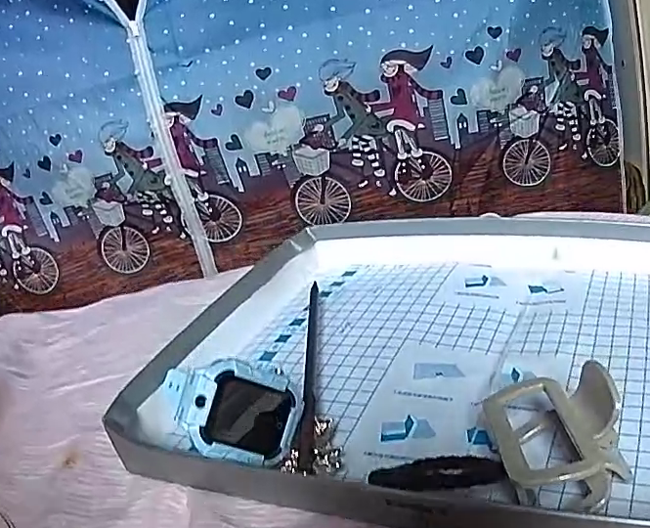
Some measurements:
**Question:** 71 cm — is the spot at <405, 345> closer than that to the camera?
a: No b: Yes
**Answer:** b

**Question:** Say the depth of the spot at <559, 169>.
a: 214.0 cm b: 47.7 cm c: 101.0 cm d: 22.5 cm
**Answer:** c

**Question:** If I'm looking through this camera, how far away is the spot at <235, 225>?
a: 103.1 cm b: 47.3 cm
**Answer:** a

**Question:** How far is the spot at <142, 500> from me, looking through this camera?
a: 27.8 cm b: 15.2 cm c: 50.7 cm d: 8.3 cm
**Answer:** a

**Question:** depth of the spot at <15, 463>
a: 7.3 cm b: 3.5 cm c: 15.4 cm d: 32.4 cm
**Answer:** d

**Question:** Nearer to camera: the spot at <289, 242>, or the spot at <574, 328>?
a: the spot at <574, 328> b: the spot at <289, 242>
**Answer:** a

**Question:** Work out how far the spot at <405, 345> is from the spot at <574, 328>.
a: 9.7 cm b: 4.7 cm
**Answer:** a

